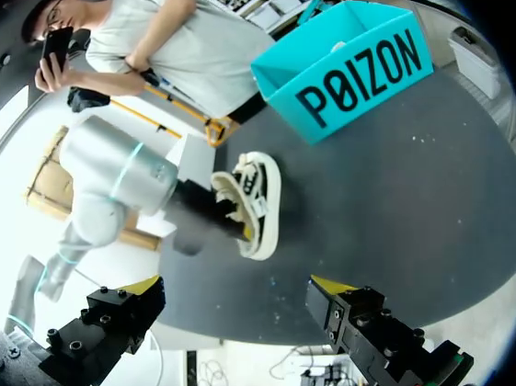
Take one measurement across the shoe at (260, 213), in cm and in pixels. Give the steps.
Actual span: about 20.3 cm
Opposite edges: (238, 162), (275, 247)
Span in pixels = sqrt((275 - 238)^2 + (247 - 162)^2) = 93 px
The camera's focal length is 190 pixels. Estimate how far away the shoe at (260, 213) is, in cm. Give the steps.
Distance from the camera = focal length * actual span / span in pixels = 190 * 20.3 / 93 = 41.5 cm
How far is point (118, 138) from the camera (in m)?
0.227
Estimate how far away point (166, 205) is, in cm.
28.8
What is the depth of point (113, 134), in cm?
22.4
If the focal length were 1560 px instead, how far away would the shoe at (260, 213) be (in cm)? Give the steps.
Distance from the camera = focal length * actual span / span in pixels = 1560 * 20.3 / 93 = 340.5 cm
